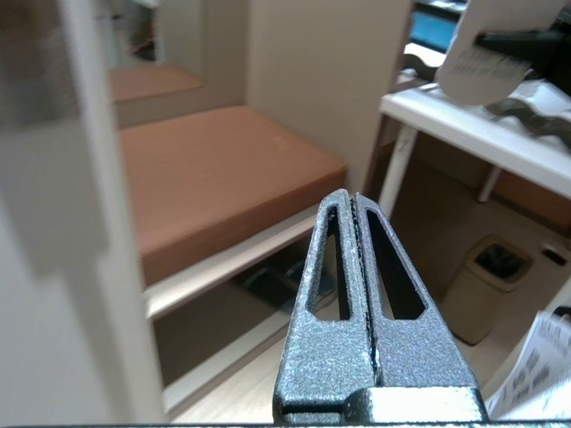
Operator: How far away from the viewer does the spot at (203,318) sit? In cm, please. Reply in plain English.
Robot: The distance from the camera to the spot at (203,318) is 109.7 centimeters.
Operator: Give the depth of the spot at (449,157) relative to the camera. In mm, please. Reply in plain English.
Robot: From where the picture was taken, the spot at (449,157) is about 1976 millimeters away.
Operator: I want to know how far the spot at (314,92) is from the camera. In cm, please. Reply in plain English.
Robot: The estimated depth of the spot at (314,92) from the camera is 102.4 centimeters.
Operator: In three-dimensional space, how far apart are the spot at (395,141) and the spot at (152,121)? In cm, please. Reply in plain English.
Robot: The direct distance between the spot at (395,141) and the spot at (152,121) works out to 64.3 centimeters.
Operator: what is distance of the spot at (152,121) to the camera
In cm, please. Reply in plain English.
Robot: The spot at (152,121) has a depth from the camera of 106.7 centimeters.
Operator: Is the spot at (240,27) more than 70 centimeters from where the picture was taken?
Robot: yes
